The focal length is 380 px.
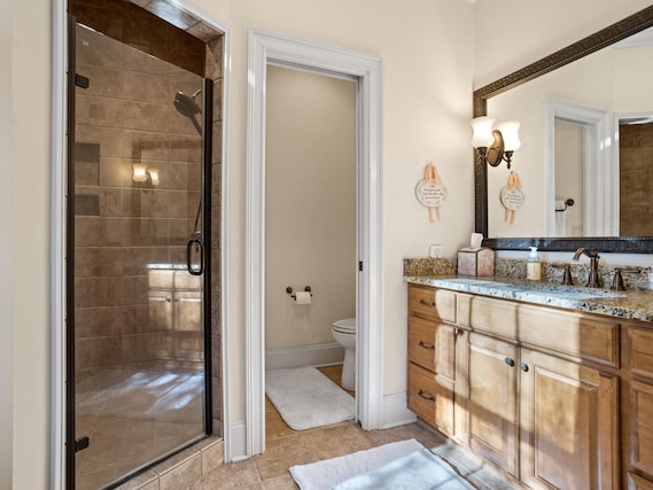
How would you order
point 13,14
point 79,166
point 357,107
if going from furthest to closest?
point 357,107 → point 79,166 → point 13,14

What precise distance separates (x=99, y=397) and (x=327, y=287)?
2123 millimetres

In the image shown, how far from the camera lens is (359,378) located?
2346mm

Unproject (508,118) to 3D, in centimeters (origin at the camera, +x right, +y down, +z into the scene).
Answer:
(113, -79, 240)

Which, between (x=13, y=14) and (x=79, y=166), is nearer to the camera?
(x=13, y=14)

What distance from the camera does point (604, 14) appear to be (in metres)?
1.90

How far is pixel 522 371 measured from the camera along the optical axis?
5.42 ft

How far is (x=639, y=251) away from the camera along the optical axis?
1.74m

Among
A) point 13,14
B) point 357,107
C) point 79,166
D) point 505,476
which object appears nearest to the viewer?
point 13,14

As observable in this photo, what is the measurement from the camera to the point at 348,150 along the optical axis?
355 cm

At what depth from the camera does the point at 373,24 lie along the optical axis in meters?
2.33

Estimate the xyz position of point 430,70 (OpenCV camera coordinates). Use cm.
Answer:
(68, -114, 249)

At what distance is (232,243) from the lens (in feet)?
6.39

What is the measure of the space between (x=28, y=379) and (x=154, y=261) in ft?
2.66

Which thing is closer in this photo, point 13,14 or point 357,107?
point 13,14

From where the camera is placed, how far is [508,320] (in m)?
1.72

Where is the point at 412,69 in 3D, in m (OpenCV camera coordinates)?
(0.55, -1.12, 2.43)

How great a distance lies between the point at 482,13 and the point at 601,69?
0.99m

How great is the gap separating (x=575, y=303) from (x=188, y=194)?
5.84 feet

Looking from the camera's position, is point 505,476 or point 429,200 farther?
point 429,200

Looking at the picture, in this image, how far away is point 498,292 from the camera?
1.75 meters

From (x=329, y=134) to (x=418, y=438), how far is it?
254 centimetres

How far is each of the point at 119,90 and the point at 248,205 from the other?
0.80 meters
